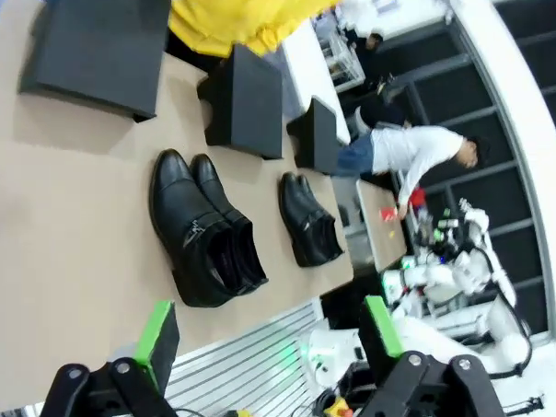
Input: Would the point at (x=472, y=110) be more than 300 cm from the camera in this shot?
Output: Yes
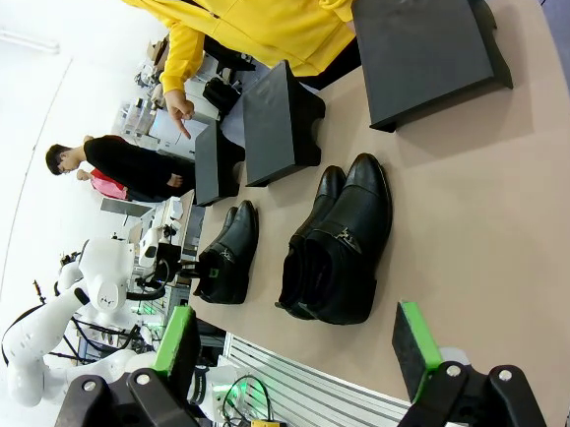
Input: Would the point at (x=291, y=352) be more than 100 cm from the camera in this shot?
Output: No
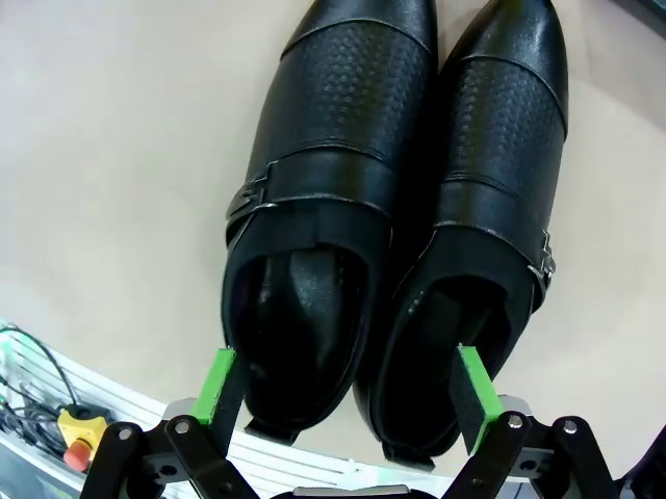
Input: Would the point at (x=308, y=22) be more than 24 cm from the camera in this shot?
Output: No
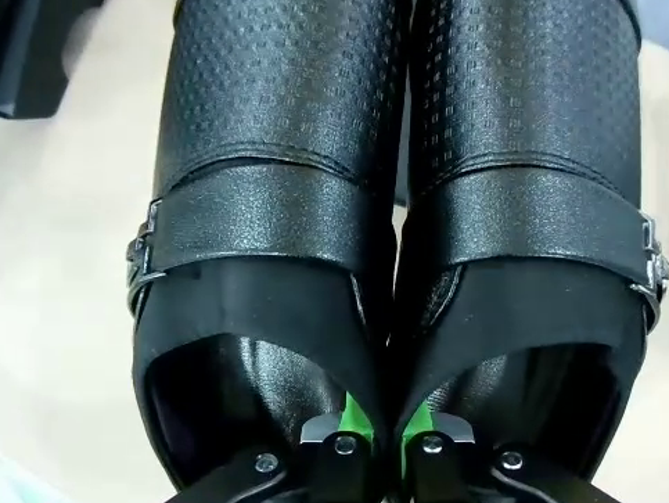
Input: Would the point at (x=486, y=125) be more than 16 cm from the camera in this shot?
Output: No
